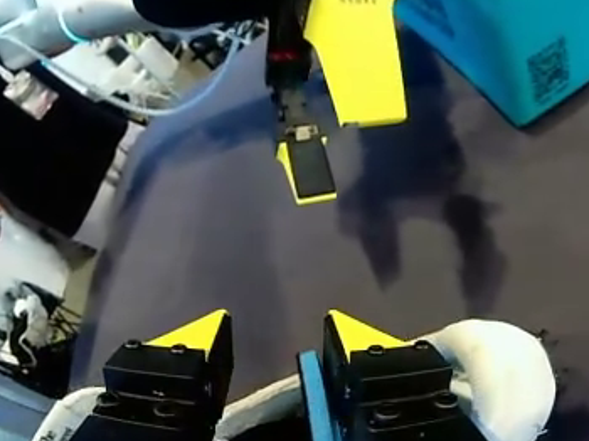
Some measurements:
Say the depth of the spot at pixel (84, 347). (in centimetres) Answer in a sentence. In this image, the depth of the spot at pixel (84, 347) is roughly 45.0 cm.
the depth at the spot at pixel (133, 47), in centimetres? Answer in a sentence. Measured from the camera, the spot at pixel (133, 47) is 379.8 cm away.
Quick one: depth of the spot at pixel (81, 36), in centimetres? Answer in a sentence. The spot at pixel (81, 36) appears at a camera distance of 36.4 cm.
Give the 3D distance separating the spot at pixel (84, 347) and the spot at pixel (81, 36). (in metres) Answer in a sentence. Measured point to point, the spot at pixel (84, 347) and the spot at pixel (81, 36) are 0.452 m apart.
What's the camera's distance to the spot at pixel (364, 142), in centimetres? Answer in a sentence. Along the camera's viewing axis, the spot at pixel (364, 142) is 33.4 cm out.
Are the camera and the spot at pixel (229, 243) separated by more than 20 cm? Yep
